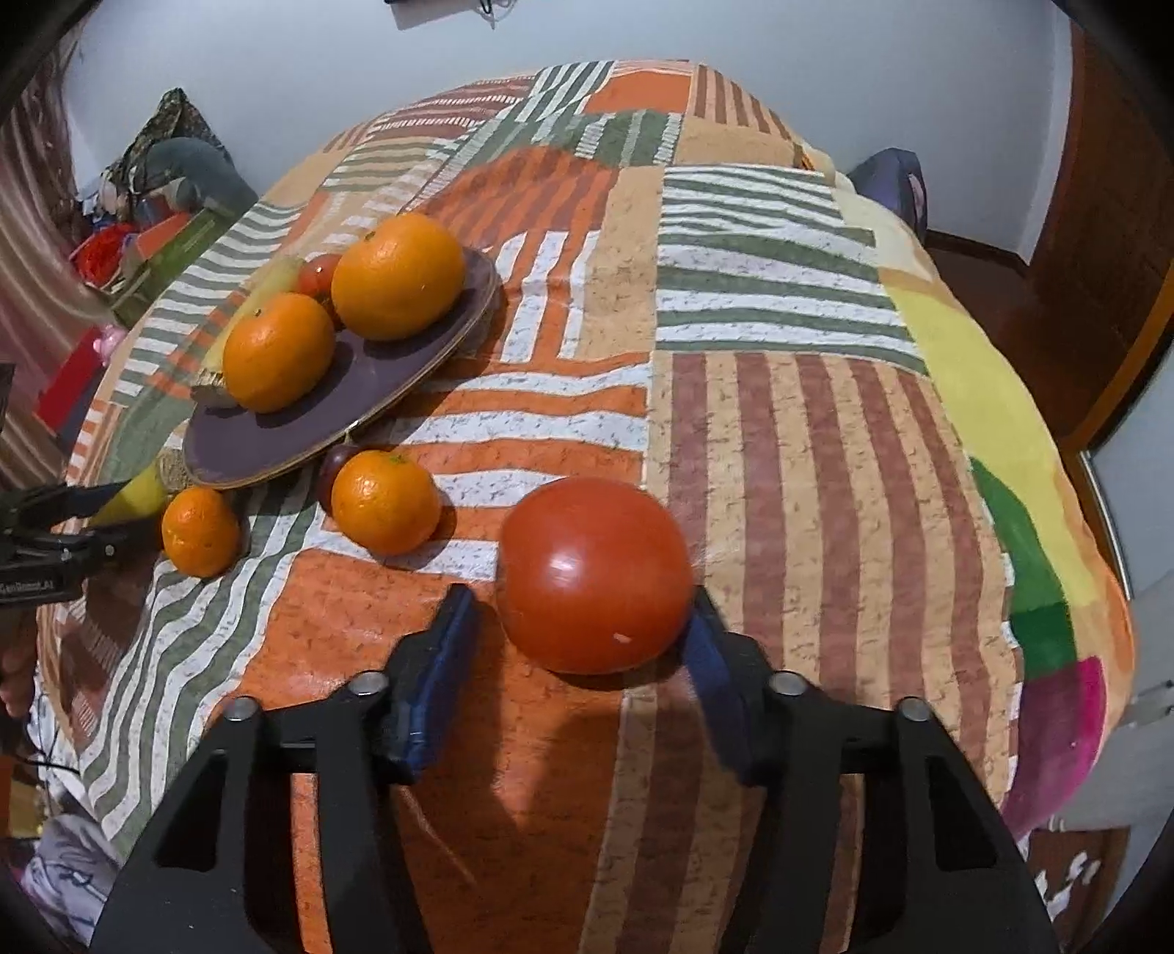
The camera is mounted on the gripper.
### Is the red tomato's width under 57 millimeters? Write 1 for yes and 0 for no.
1

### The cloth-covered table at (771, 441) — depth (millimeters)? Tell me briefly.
Roughly 140 millimeters from the viewpoint.

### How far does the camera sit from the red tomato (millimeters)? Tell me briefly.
90 millimeters.

